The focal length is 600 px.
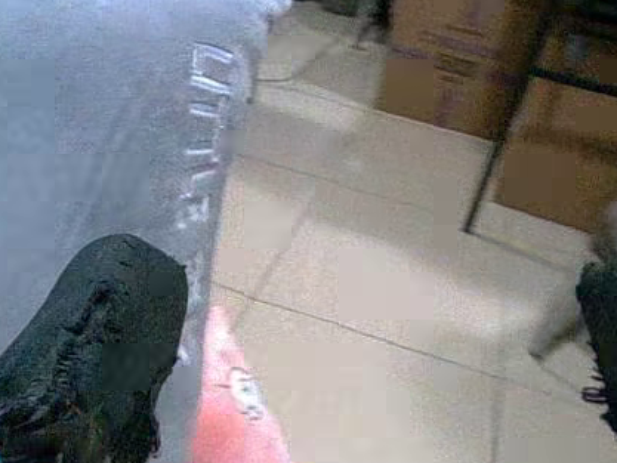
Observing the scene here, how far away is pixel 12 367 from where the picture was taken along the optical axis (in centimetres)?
6.5

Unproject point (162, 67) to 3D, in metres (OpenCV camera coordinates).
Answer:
(-0.064, -0.072, 0.266)

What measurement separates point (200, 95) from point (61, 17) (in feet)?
0.210

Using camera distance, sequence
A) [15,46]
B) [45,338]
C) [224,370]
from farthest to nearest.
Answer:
[224,370], [15,46], [45,338]

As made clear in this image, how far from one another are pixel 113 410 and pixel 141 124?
0.688ft

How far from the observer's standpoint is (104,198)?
0.858 ft

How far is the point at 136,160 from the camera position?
10.48 inches

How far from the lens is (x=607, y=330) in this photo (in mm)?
91

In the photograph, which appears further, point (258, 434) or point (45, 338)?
point (258, 434)

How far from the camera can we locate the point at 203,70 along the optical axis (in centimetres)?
27.8

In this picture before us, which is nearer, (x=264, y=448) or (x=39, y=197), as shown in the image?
(x=39, y=197)

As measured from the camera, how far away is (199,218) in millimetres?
290

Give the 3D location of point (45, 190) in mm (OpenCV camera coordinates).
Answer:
(-106, -17, 249)

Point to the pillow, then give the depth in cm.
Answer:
(15, 136), 24.2 cm

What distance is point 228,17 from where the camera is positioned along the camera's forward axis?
28.9 cm

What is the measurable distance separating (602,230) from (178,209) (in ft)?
3.131

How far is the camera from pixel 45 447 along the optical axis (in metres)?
0.062

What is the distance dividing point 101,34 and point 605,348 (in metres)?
0.228
